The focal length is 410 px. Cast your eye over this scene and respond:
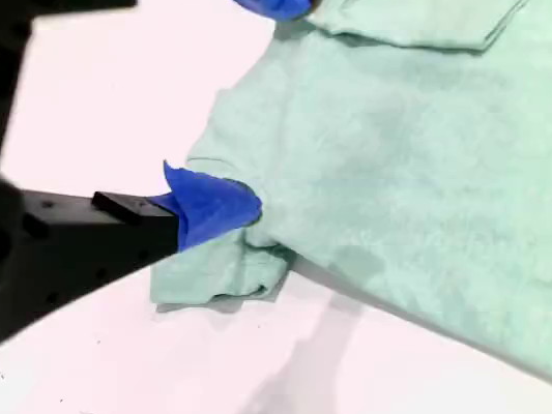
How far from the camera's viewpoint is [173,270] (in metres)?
0.220

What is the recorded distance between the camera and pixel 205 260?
8.50 inches

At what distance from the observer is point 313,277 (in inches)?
7.93

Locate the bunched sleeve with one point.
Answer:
(228, 264)

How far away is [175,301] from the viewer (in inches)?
8.51
